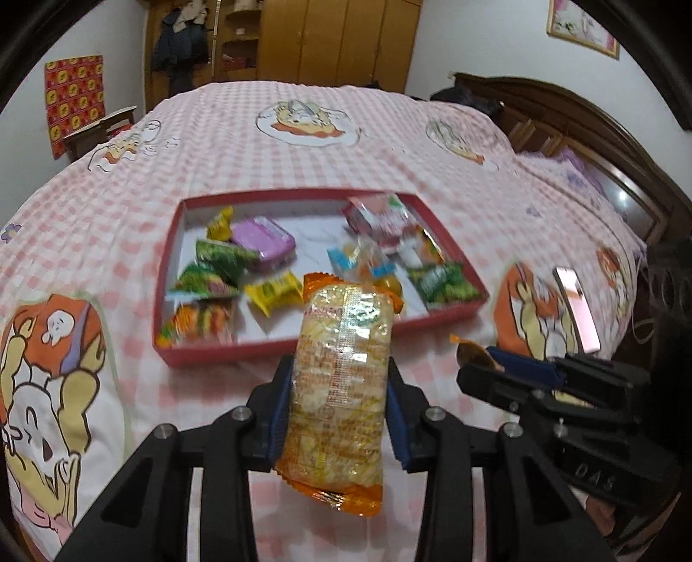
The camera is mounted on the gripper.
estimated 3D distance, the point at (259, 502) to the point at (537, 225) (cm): 64
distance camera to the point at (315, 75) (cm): 200
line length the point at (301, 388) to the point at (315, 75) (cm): 298
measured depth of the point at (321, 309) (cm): 11
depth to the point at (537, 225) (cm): 43
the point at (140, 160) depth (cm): 39
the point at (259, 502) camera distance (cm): 12
